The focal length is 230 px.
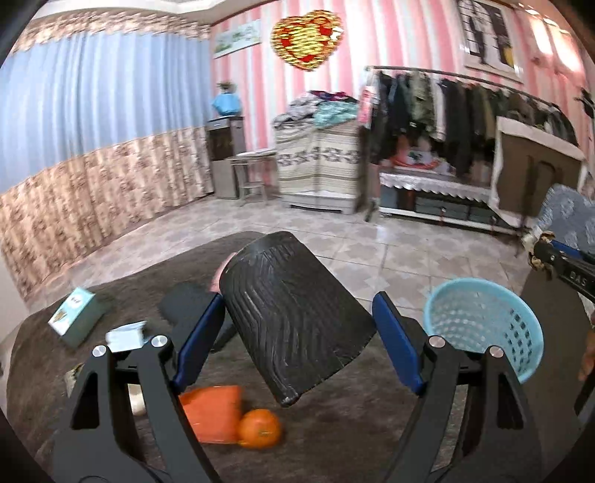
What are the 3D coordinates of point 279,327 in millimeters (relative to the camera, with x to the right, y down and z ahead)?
(-7, 38, 90)

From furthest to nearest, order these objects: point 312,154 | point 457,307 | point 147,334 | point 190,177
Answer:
1. point 190,177
2. point 312,154
3. point 457,307
4. point 147,334

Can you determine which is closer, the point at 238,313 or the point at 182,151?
the point at 238,313

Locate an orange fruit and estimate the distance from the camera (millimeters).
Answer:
(260, 428), 158 millimeters

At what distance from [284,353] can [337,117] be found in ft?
6.304

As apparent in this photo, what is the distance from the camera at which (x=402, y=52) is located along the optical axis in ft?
4.999

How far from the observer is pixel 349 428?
0.169 meters

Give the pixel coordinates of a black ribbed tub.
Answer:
(293, 316)

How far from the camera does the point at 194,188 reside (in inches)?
106.69

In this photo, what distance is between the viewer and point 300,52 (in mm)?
1937

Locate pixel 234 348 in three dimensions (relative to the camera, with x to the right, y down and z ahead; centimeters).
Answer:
(-8.4, 15.0, 27.4)

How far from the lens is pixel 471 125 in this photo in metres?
1.216

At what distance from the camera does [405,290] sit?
1.078m

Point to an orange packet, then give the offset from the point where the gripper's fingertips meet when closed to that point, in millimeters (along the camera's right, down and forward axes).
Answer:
(214, 412), offset (-84, 144, 39)

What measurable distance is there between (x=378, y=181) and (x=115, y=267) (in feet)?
7.942

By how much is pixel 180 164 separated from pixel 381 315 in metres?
2.905

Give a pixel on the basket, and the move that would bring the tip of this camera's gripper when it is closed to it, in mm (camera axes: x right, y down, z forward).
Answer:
(483,327), offset (402, 162, 213)

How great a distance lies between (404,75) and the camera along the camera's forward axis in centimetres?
138.0

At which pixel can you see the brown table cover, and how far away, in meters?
[123,286], 0.365 meters

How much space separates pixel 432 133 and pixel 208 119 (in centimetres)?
262.1

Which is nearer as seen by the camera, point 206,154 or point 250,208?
point 250,208

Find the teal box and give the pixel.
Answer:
(76, 316)

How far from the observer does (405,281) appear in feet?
3.762
